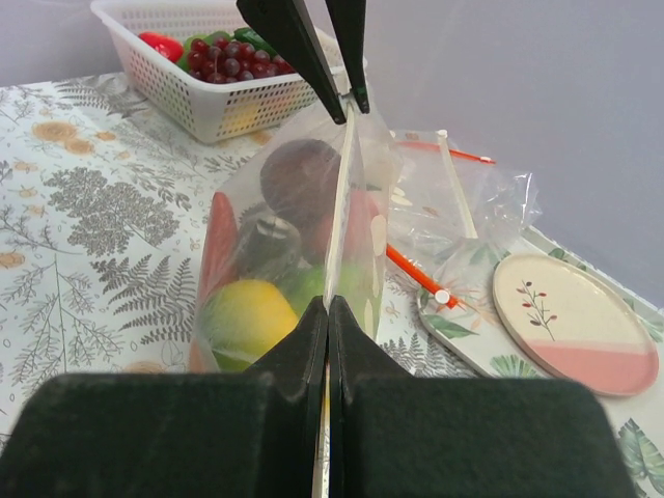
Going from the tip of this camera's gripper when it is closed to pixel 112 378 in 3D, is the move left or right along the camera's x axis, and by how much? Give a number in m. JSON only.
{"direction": "left", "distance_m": 0.017}

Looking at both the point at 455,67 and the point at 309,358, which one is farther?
the point at 455,67

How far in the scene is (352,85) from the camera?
0.715 ft

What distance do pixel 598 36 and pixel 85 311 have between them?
67.8cm

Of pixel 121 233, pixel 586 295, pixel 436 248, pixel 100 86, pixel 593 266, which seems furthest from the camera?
pixel 593 266

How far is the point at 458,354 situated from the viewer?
1.378ft

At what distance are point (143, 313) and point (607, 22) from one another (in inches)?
25.49

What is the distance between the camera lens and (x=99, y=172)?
1.538ft

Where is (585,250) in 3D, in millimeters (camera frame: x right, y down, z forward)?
(408, -5, 651)

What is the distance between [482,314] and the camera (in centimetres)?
47.4

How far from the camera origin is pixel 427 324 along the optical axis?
0.433 meters

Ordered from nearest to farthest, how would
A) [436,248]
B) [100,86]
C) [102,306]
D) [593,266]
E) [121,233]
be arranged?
[102,306] → [121,233] → [436,248] → [100,86] → [593,266]

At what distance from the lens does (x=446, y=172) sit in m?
0.599

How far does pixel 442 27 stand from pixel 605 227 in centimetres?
40.3

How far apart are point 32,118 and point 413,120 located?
0.579 metres

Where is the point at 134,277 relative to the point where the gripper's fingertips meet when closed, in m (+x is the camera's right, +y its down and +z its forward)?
(-0.186, 0.004, 0.235)

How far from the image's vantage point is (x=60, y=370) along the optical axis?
12.15 inches

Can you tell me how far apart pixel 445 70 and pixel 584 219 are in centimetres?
32.6

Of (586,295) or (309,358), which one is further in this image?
(586,295)

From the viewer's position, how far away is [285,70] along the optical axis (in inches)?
22.07

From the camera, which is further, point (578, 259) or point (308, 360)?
point (578, 259)

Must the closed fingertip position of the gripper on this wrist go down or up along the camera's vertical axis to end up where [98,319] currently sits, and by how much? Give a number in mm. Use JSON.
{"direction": "down", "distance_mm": 37}

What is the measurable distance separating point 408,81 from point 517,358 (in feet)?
1.652

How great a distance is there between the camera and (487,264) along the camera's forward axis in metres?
0.542

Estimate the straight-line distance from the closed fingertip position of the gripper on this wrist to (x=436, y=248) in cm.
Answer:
36.8

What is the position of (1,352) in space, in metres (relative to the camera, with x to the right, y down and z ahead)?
(-0.251, 0.075, 0.306)

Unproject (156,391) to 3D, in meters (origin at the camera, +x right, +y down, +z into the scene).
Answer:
(-0.015, 0.011, 0.033)
